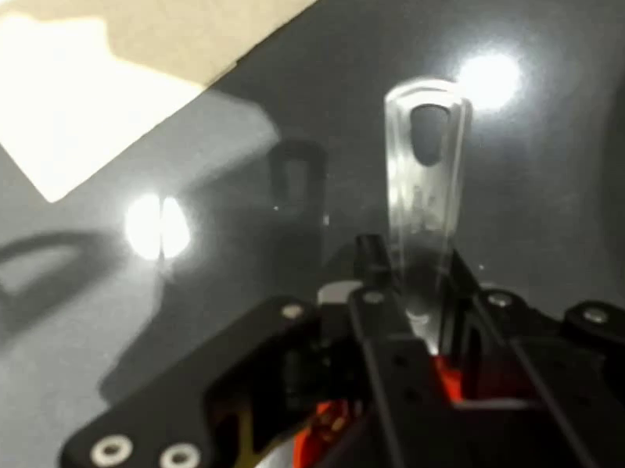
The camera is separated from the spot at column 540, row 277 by 8.6 inches.
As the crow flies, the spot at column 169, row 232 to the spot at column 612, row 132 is 6.7 inches.
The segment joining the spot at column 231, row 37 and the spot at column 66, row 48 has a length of 2.3 inches.
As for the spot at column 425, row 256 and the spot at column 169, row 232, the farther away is the spot at column 169, row 232.
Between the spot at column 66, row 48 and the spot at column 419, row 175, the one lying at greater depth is the spot at column 66, row 48.
